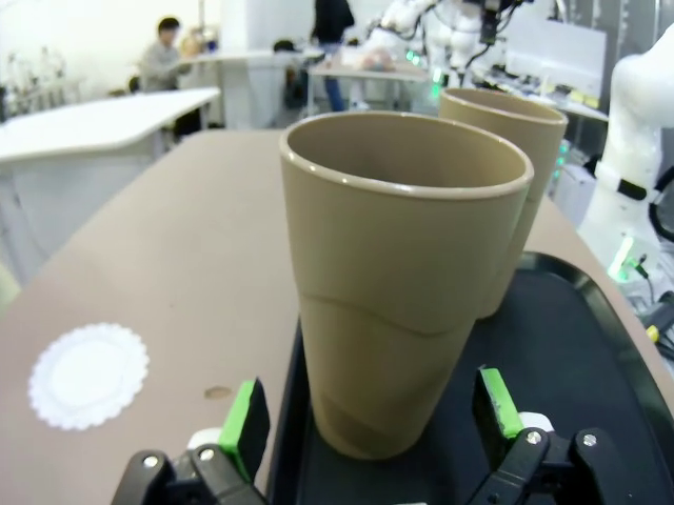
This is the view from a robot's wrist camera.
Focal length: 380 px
Tell me how far it is between the point at (211, 211) and the point at (411, 338). (Unit: inches) Reply in plain English. Answer: Around 13.7 inches, point to point.
What's the distance to the coaster located at (87, 375) from the camera position? (Unit: inches) Reply in plain English. Answer: The coaster located at (87, 375) sits about 8.7 inches away.
Find the depth of the point at (448, 160). (Unit: inches) Reply in plain English. Answer: I'd say 6.3 inches.
Depth of the point at (232, 271) from the viewer? (Unit: inches) Reply in plain English. Answer: Maybe 12.9 inches.
Which would the camera see as farther away: the point at (411, 338) or the point at (405, 237)? Reply in plain English. Answer: The point at (411, 338) is further away.
